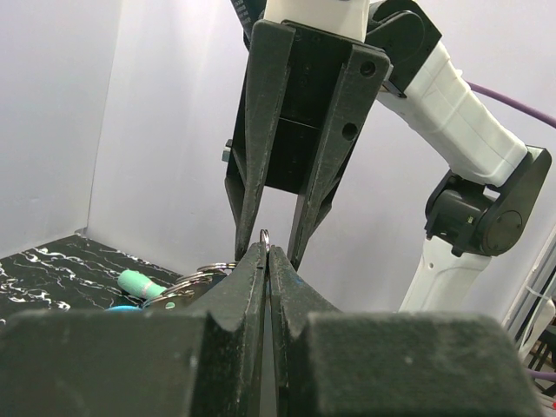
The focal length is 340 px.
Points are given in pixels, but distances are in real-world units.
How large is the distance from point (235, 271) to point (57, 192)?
2.787ft

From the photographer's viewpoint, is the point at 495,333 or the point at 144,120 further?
the point at 144,120

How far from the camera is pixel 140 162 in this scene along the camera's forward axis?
0.84m

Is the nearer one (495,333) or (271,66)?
(495,333)

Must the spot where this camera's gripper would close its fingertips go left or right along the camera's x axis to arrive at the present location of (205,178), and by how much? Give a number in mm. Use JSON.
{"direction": "left", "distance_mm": 155}

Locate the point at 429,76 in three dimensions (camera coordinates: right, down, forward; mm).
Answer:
(140, -119, 299)

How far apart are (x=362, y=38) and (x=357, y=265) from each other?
63.6 centimetres

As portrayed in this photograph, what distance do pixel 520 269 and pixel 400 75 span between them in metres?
0.62

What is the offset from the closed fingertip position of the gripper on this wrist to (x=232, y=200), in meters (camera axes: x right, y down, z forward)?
(-0.022, -0.025, 0.059)

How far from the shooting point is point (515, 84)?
617 mm

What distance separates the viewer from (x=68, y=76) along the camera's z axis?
0.72 meters

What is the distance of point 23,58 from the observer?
62.0cm

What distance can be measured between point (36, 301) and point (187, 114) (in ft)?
1.59

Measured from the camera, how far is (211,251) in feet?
2.78

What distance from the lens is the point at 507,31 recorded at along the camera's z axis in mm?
604

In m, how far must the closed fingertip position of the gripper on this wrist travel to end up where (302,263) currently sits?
0.66

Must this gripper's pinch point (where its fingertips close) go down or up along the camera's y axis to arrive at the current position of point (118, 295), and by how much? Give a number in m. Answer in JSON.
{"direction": "down", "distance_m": 0.154}

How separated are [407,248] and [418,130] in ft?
1.42

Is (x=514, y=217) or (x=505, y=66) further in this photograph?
(x=505, y=66)

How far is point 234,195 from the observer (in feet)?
0.69

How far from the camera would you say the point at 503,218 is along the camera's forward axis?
376 millimetres

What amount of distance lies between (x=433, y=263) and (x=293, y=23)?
14.13 inches

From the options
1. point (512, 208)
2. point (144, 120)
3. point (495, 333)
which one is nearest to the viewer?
point (495, 333)

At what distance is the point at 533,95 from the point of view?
24.15 inches

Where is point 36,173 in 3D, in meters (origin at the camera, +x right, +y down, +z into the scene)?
(-0.506, -0.082, 0.725)

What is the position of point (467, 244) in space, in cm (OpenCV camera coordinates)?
(22.8, 3.9, 39.2)

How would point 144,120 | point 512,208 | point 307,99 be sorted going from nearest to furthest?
point 307,99 → point 512,208 → point 144,120
